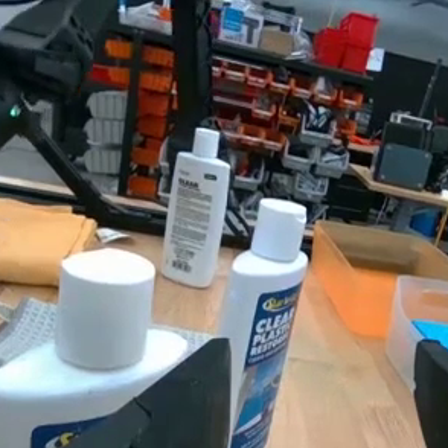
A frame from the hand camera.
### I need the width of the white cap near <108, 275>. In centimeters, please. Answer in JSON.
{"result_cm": 2.6}

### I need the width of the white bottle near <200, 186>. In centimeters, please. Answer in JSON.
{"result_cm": 6.5}

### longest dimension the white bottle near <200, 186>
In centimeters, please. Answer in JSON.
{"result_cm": 17.7}

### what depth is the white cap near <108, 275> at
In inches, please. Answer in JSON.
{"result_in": 5.5}

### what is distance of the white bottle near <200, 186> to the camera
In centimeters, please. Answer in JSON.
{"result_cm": 54.6}

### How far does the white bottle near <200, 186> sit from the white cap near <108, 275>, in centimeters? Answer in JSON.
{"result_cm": 42.1}

